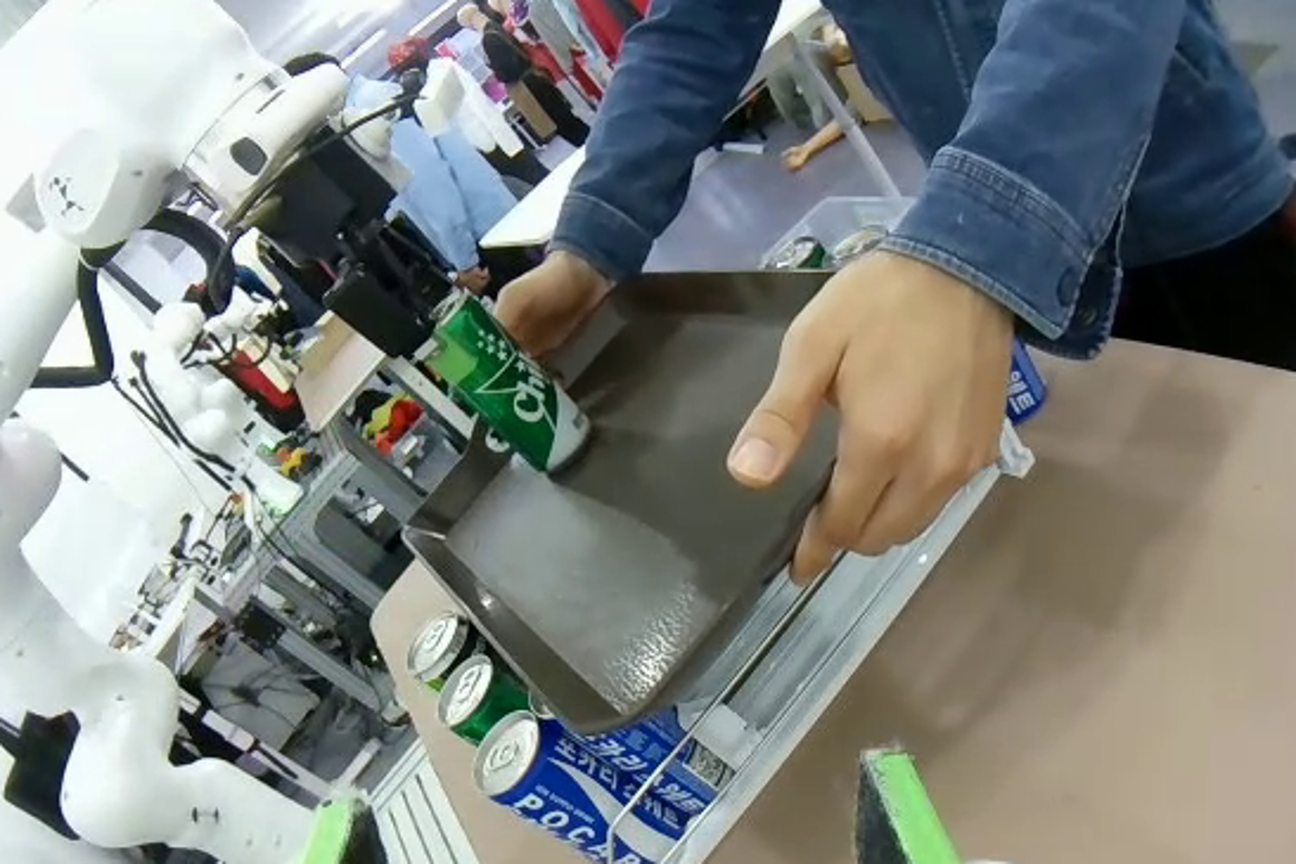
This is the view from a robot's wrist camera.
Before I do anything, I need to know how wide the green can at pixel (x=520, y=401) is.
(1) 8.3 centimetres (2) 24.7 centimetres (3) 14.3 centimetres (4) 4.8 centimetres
(4) 4.8 centimetres
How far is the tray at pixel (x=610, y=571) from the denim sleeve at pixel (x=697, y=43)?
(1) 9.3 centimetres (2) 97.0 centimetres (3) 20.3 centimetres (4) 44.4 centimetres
(4) 44.4 centimetres
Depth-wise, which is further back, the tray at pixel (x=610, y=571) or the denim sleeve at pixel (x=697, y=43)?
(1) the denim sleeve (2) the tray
(1) the denim sleeve
